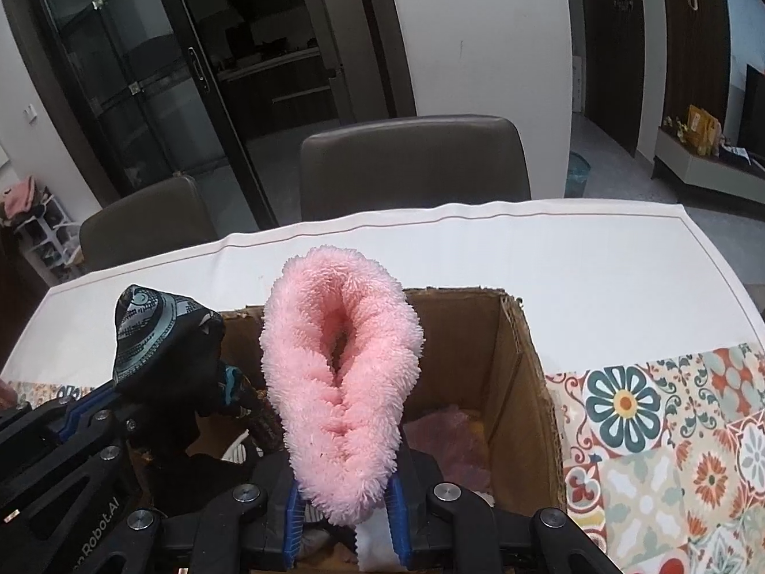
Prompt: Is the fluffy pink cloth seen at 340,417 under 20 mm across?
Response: nope

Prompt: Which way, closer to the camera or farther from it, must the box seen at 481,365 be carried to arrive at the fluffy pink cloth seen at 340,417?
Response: closer

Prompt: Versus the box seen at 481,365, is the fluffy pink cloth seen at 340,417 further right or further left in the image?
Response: left

